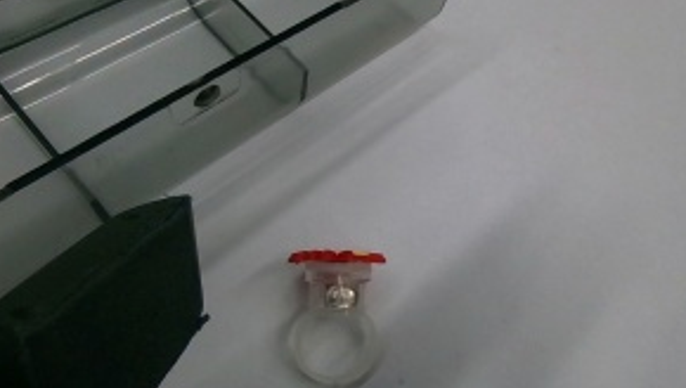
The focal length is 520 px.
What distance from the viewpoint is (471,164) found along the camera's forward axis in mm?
163

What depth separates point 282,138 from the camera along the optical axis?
0.523 ft

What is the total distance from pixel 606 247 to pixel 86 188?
14.5 centimetres

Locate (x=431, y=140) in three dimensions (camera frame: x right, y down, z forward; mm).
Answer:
(29, -17, 165)

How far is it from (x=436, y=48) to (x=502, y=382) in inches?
4.46

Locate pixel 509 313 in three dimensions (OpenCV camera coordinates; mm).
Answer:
(48, 35, 145)

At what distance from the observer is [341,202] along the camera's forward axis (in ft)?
0.501

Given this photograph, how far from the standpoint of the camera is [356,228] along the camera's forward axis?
15.0 centimetres

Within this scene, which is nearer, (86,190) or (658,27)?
(86,190)

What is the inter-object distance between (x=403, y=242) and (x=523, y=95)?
0.073m

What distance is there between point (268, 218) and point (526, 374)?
8.4 cm

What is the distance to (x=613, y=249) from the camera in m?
0.157

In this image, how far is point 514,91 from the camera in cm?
17.8

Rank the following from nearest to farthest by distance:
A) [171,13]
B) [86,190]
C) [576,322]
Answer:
[86,190], [576,322], [171,13]

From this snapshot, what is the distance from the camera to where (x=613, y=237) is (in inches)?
6.22

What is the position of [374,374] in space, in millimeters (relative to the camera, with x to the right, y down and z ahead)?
(9, 47, 134)

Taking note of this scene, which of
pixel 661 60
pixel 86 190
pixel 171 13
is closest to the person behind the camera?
pixel 86 190

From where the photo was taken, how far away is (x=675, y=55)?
0.195 metres

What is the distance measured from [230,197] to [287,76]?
0.128ft

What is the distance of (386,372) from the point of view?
0.442 feet

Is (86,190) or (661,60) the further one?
(661,60)

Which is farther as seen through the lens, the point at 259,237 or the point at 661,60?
the point at 661,60

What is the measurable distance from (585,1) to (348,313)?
16.2cm
